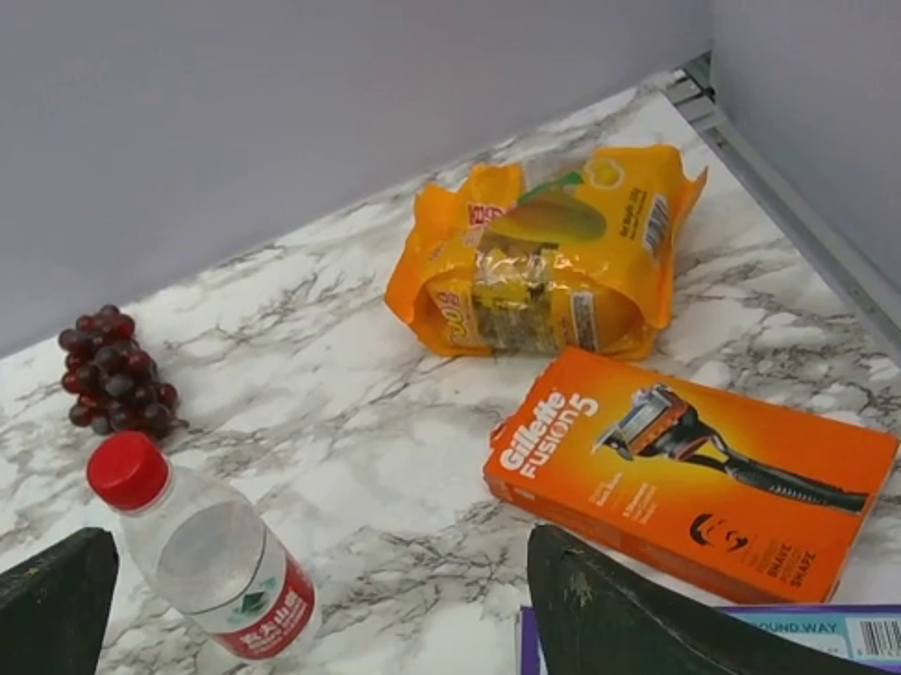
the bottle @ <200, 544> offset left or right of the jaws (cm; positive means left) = 6.1
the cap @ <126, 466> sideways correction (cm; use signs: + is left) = 8.5
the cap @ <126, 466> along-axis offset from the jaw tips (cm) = 10.8
